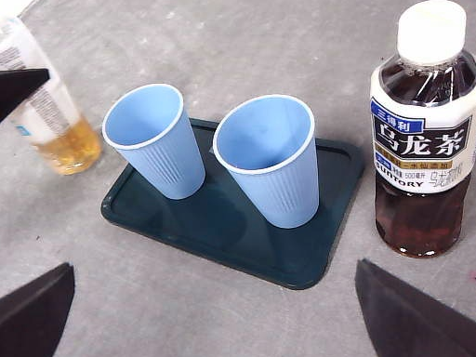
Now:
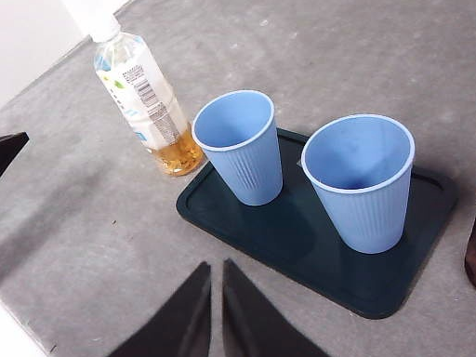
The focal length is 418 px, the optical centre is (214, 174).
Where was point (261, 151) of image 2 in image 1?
[176, 143]
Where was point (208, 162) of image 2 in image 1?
[128, 162]
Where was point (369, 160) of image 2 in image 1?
[279, 139]
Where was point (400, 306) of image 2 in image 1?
[324, 273]
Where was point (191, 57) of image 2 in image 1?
[100, 56]
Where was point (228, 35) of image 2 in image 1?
[136, 31]
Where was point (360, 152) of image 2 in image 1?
[269, 133]
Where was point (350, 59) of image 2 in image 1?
[256, 43]
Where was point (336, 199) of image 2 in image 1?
[249, 180]
